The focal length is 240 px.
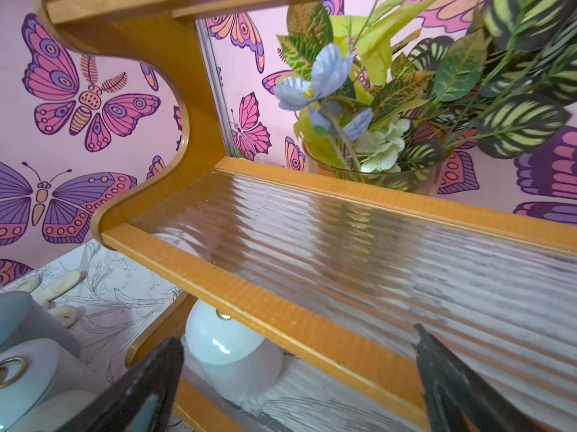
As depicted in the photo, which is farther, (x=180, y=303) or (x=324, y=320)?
(x=180, y=303)

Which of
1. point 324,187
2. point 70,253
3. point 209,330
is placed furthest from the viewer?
point 70,253

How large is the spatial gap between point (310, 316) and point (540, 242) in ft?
0.561

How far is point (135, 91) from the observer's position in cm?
52.5

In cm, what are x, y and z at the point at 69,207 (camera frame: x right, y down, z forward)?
(-43.3, -1.7, 49.6)

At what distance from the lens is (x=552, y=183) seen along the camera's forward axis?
312 mm

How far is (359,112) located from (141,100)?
1.729ft

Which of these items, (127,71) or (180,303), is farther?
(127,71)

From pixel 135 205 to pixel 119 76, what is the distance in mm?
428

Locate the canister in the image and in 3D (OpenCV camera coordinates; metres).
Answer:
(229,348), at (-0.045, 0.095, 0.190)

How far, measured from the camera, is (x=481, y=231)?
178 mm

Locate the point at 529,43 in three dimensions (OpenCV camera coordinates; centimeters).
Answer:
(19.1, -12.7, 18.3)

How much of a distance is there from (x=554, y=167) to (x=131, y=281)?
0.610 meters

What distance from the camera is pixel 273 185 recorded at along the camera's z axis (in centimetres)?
24.8

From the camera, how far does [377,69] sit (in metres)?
0.259

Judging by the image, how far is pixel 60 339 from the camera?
0.914 feet

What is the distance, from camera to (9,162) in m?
0.418

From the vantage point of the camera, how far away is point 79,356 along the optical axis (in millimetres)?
297
